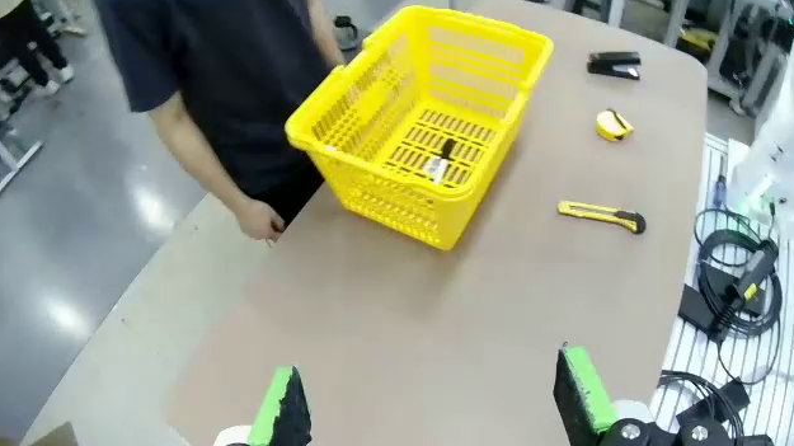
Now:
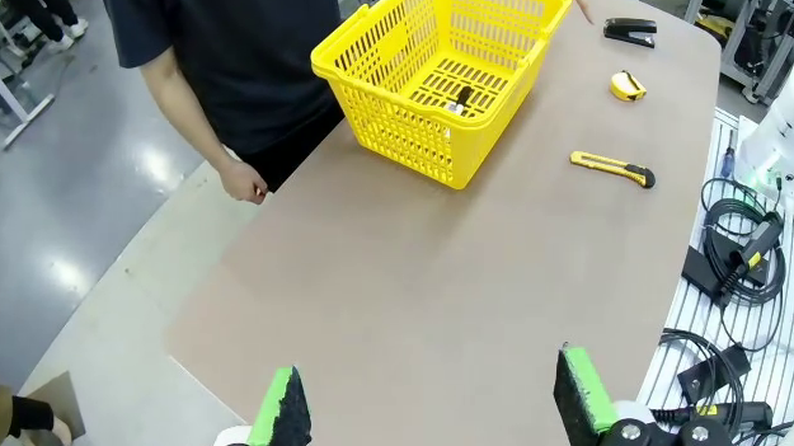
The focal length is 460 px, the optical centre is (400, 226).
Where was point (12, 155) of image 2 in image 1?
[3, 203]
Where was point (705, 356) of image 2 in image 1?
[703, 394]
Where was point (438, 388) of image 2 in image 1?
out of view
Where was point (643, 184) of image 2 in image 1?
[634, 230]
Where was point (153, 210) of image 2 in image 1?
[147, 257]
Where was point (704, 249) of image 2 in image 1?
[699, 285]
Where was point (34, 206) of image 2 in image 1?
[28, 255]
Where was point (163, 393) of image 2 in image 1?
[165, 443]
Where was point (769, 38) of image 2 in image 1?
[753, 47]
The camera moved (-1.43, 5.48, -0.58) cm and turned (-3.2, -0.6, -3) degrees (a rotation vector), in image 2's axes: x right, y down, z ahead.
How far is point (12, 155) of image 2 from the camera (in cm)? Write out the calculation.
Match in image 1: (3, 203)
Lens distortion: too large to triangulate
Depth ≈ 213.0 cm
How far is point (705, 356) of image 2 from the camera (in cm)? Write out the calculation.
Match in image 1: (703, 394)
Lens distortion: too large to triangulate
Depth ≈ 62.6 cm
